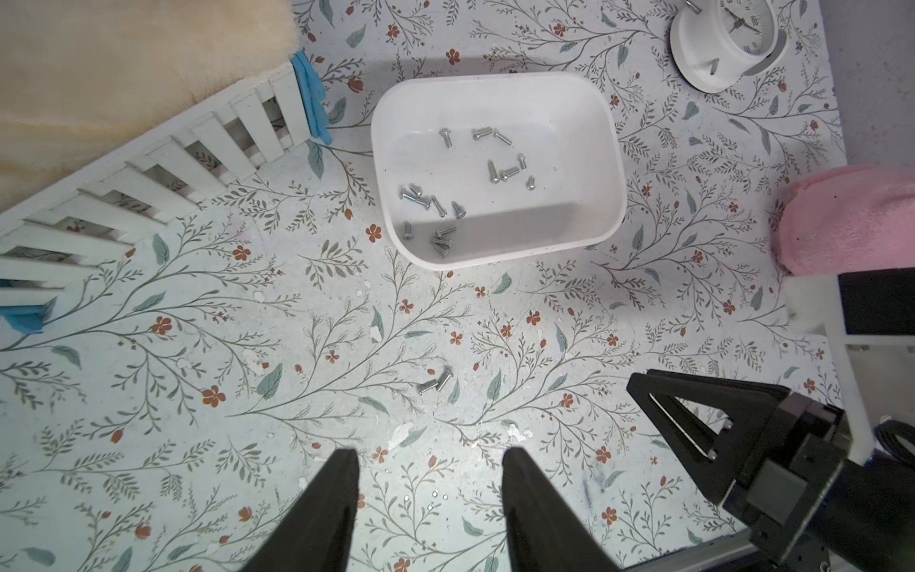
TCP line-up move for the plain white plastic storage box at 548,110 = 12.2 cm right, then 8.9 cm up
